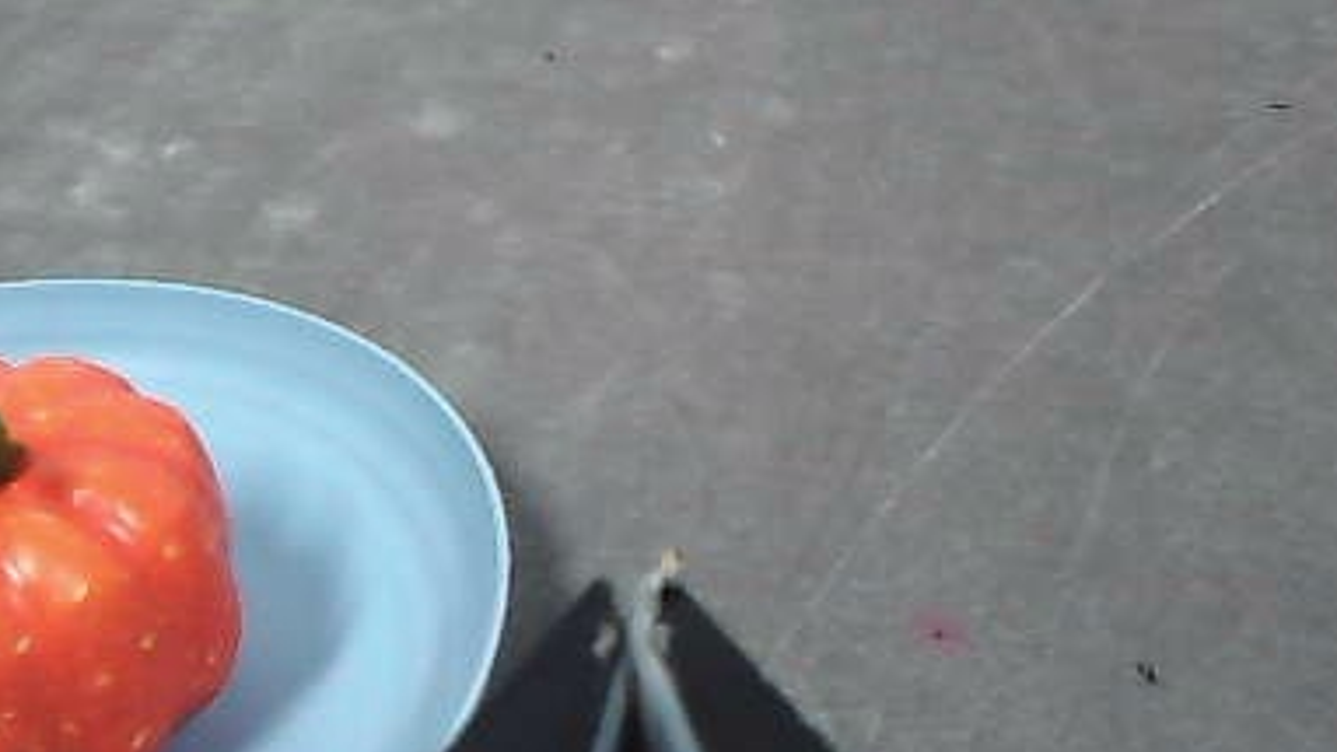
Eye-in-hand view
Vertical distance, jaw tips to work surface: 12 cm.
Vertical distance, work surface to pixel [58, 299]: 2 cm.
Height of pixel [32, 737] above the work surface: 3 cm.
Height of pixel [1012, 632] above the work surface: 0 cm.
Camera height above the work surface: 21 cm.
